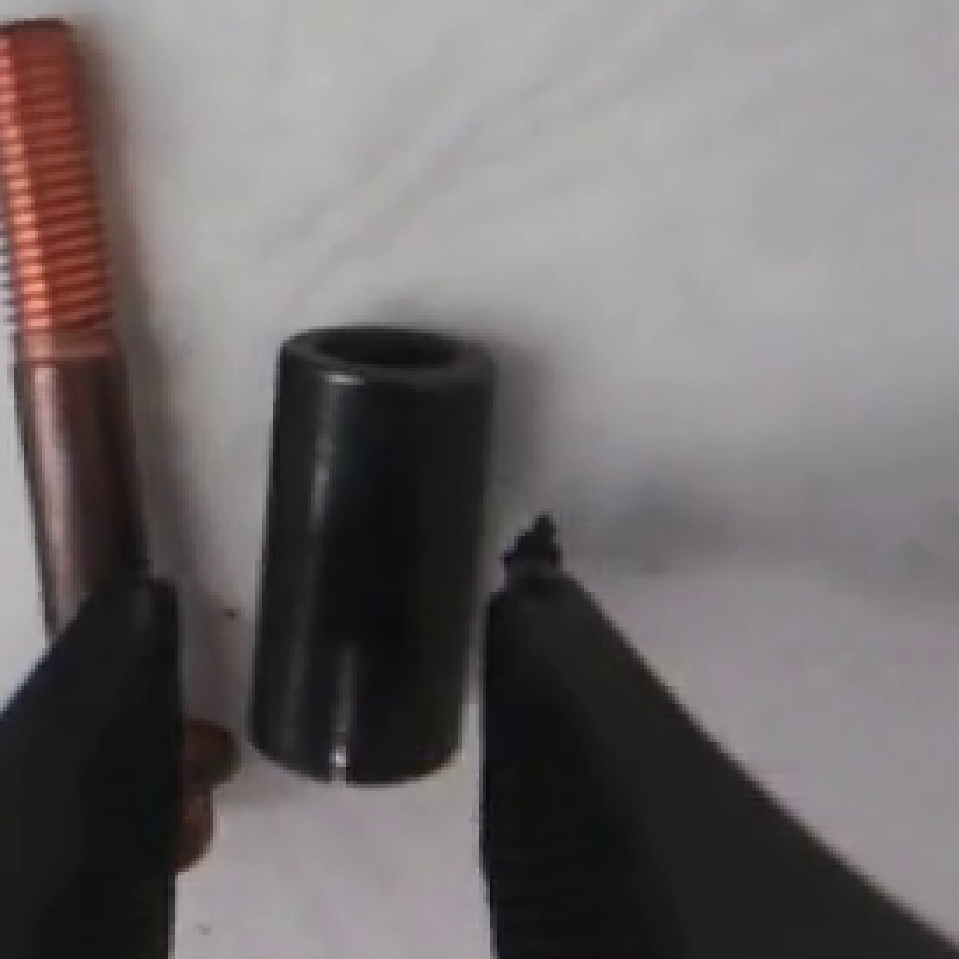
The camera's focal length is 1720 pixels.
Input: Tell me if the black sleeve is wider than 45 millimeters.
Output: No.
Input: What is the true 3D distance from the copper-coloured bolt at pixel (57, 313) to the black sleeve at pixel (372, 519)? [mm]
Output: 34 millimeters.
Input: How long is the black sleeve in actual size? [mm]
Output: 37 millimeters.
Input: What's the depth to the black sleeve? [mm]
Output: 137 millimeters.
